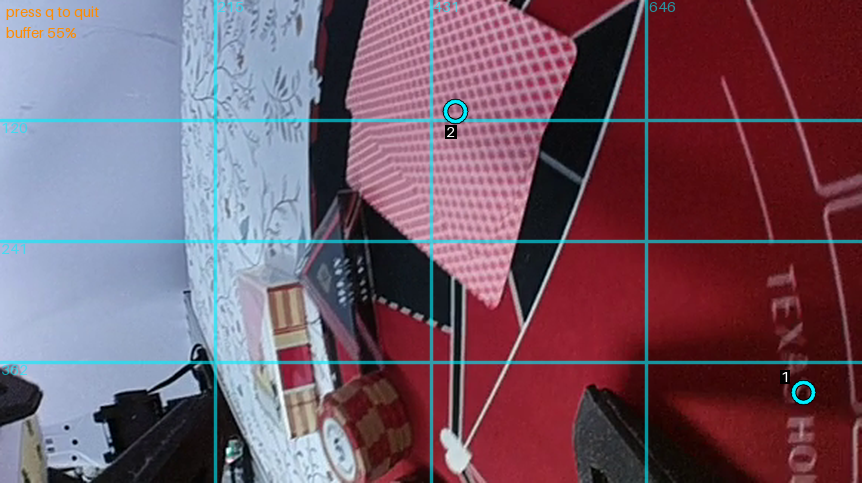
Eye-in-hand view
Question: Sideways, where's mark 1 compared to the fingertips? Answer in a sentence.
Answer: The arm's lateral step to align the jaws with mark 1 is 69 mm to the right.

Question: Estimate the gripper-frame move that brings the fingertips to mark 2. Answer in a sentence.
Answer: Along the gripper's own axes, mark 2 is offset from the fingertips by 16 mm to the right, 43 mm up and 67 mm forward.

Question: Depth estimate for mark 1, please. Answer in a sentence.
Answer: In camera coordinates, mark 1 has a depth of 60 mm.

